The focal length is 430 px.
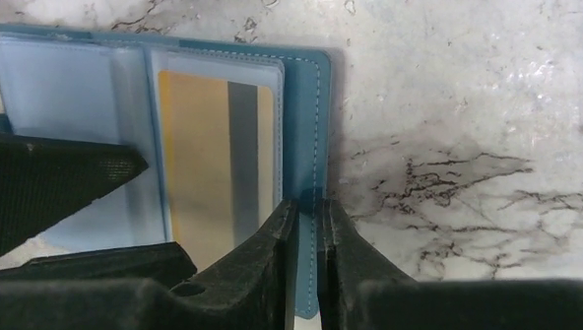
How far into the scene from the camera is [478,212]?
14.0 centimetres

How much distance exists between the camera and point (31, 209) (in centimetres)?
16.3

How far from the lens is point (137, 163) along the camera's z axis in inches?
6.90

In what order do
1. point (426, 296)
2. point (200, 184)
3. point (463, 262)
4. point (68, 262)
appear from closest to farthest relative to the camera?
point (426, 296) < point (68, 262) < point (463, 262) < point (200, 184)

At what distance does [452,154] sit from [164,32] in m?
0.115

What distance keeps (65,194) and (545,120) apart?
168 mm

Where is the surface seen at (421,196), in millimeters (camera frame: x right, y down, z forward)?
(45, 11, 146)

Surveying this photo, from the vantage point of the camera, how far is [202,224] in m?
0.180

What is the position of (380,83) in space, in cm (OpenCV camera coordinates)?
(3.0, -2.7, 13.8)

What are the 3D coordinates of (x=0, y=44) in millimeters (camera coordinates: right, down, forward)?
(-118, -49, 182)

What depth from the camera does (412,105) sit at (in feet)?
0.448

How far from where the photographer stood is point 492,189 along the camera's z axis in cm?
13.5

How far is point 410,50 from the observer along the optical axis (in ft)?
0.429

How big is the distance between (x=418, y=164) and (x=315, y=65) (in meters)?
0.048

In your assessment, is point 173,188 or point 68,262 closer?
point 68,262

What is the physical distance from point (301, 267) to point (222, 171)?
0.049m

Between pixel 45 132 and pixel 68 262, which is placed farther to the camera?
pixel 45 132

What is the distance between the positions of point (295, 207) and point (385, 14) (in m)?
0.071

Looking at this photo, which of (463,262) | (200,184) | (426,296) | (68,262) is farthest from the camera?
(200,184)

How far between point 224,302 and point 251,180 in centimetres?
9.8

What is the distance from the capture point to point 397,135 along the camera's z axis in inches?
5.60

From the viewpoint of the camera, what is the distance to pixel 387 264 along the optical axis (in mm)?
88

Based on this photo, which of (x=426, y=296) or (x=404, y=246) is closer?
(x=426, y=296)
